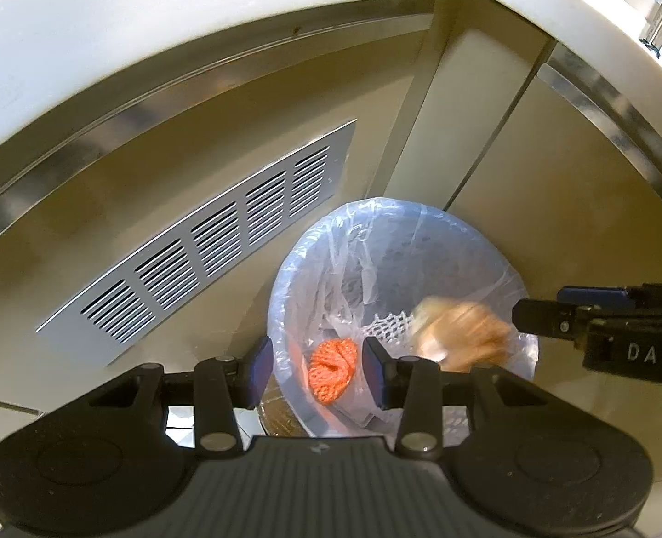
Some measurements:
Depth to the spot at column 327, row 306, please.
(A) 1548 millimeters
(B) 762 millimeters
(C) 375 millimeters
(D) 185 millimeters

(C)

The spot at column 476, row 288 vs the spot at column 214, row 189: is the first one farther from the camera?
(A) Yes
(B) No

(A)

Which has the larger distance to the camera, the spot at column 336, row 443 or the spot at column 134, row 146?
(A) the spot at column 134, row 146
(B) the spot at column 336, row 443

(A)

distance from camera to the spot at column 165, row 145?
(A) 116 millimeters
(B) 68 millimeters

(A)

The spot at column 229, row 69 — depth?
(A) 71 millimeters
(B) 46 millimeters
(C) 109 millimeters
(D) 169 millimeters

(C)

